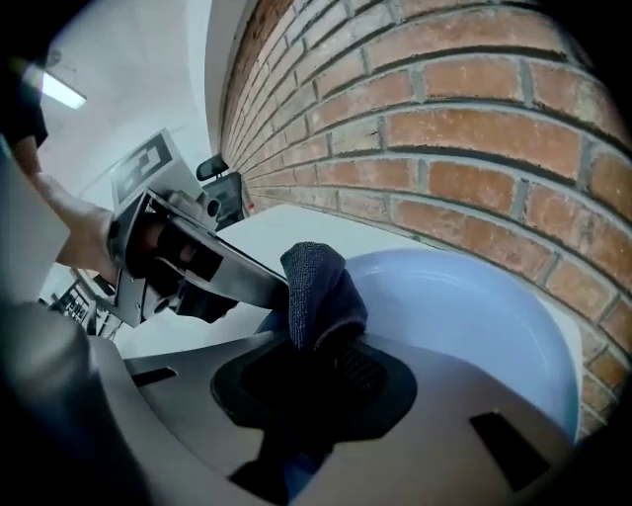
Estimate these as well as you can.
### Please identify which of the point at (291, 165) and the point at (438, 291) is nearest the camera.
Options: the point at (438, 291) | the point at (291, 165)
the point at (438, 291)

### Along the camera's optical axis, how much farther is the point at (219, 188) than the point at (395, 156)?
Options: 92 cm | 19 cm | 203 cm | 42 cm
92 cm

### Is the point at (215, 148) farther from the camera than the point at (373, 149)?
Options: No | Yes
Yes

### distance from camera to the point at (283, 123)?
Options: 55 cm | 33 cm
33 cm

### I need the actual distance from the point at (219, 188) to the point at (291, 165), not the on-screen one.
Options: 218 cm | 107 cm | 909 cm | 445 cm
107 cm

### What is the direct line distance between the point at (283, 123) and the point at (373, 149)?
Options: 96 cm | 54 cm | 30 cm
30 cm

